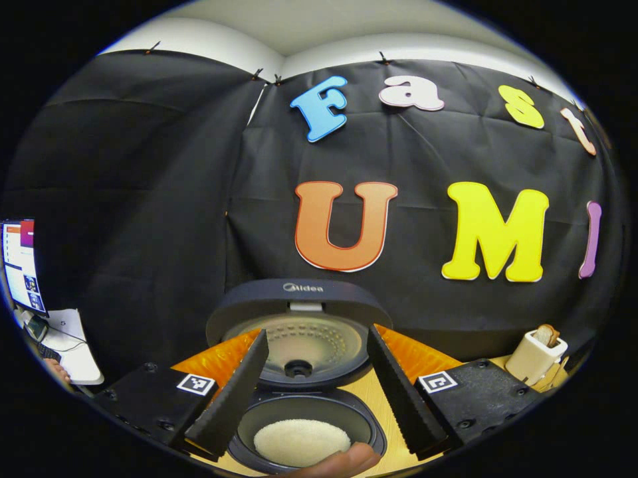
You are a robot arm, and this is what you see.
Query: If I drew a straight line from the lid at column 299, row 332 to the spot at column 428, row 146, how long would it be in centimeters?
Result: 57.5 cm
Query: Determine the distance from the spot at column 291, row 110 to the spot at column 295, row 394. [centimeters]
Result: 94.4 cm
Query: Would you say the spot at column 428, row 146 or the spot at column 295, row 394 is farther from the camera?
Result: the spot at column 428, row 146
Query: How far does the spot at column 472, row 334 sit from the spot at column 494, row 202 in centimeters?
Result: 39.9 cm
